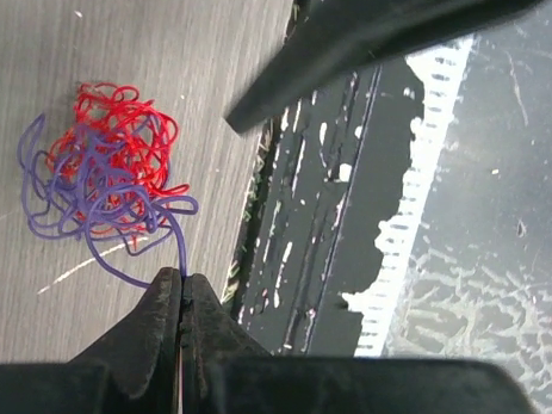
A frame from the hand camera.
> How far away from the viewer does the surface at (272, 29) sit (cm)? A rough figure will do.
It's roughly 33 centimetres from the lens.
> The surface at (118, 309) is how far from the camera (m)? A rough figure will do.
Its depth is about 0.34 metres.
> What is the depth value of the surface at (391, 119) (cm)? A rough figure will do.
I'd estimate 38 centimetres.
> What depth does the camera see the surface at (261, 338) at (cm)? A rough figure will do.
Approximately 39 centimetres.
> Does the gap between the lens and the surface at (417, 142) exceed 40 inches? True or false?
False
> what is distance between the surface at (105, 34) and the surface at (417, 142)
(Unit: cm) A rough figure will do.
I'd say 23 centimetres.
